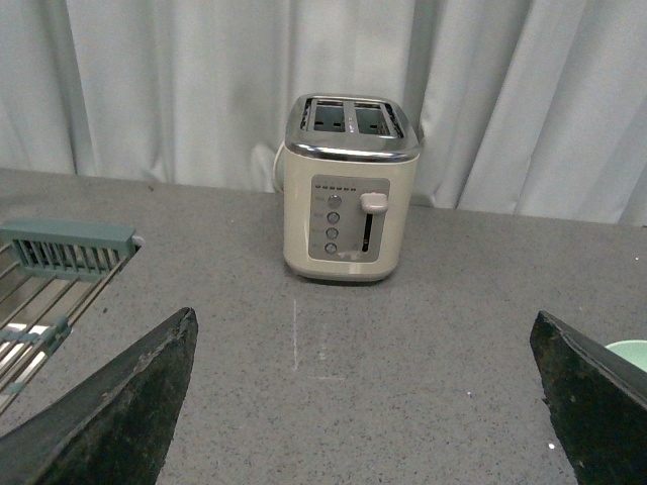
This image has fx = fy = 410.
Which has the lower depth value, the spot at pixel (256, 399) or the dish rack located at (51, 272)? the spot at pixel (256, 399)
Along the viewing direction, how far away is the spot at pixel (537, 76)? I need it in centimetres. 57.2 centimetres
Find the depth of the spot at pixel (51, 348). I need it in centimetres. 44.0 centimetres
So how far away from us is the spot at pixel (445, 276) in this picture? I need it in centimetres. 55.2 centimetres
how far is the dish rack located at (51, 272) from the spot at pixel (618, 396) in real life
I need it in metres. 0.708 metres
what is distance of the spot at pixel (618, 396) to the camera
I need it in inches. 2.8 inches
